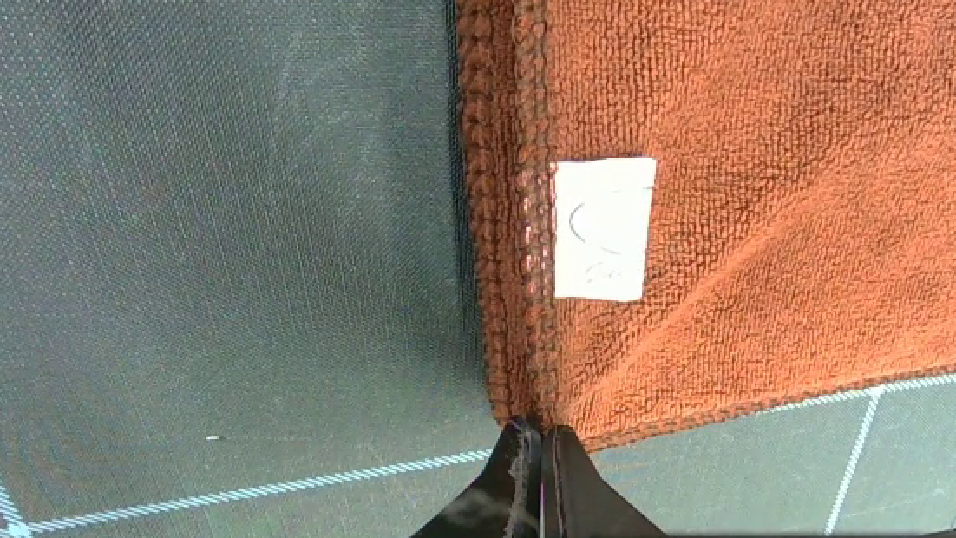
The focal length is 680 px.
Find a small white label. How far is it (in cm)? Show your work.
Pixel: (602, 196)
Endpoints: (604, 160), (604, 299)
Apparent size = 299 - 160 = 139 px
Real size ~ 2.8 cm
Depth = focal length * real size / apparent size = 680 * 2.8 / 139 = 13.7 cm
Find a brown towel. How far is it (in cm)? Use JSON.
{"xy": [873, 117], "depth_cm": 13.5}
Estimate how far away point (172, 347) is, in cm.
12.9
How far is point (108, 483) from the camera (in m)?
0.141
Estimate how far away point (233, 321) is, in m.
0.130
